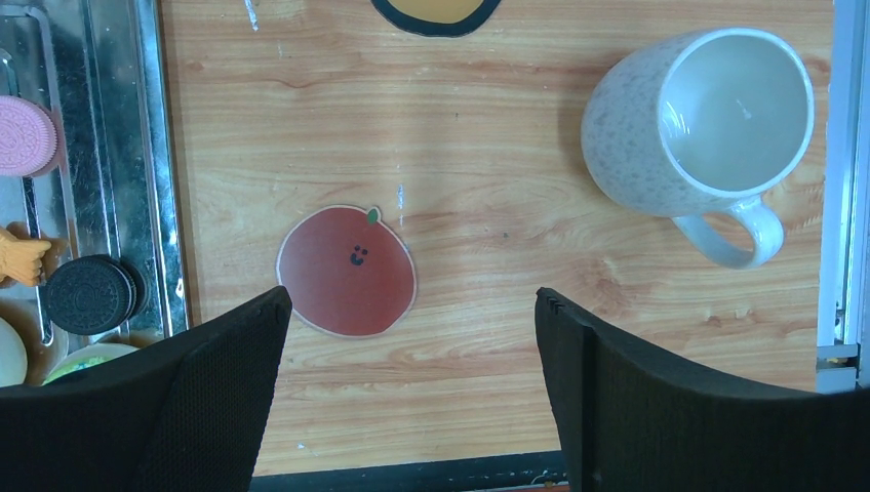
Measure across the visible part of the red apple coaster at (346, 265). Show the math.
Real span ≈ 8.6 cm
Edge pixels: (309, 217), (384, 330)
Span in the image = √((384 − 309)² + (330 − 217)²) = 136 px
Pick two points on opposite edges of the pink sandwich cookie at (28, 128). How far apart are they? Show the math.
Real span ≈ 4.2 cm
Edge pixels: (28, 101), (28, 175)
Span in the image = 175 − 101 = 74 px
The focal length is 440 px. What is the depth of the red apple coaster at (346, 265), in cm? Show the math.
Distance from the camera = focal length × real span / span in the image = 440 × 8.6 / 136 = 27.8 cm
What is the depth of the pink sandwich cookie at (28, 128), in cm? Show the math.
Distance from the camera = focal length × real span / span in the image = 440 × 4.2 / 74 = 25.0 cm
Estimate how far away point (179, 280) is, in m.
0.267
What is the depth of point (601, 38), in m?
0.279
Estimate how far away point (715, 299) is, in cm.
30.3
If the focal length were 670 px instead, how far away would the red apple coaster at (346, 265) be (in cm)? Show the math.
Distance from the camera = focal length × real span / span in the image = 670 × 8.6 / 136 = 42.4 cm
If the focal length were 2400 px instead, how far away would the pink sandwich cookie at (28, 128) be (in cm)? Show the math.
Distance from the camera = focal length × real span / span in the image = 2400 × 4.2 / 74 = 136.2 cm
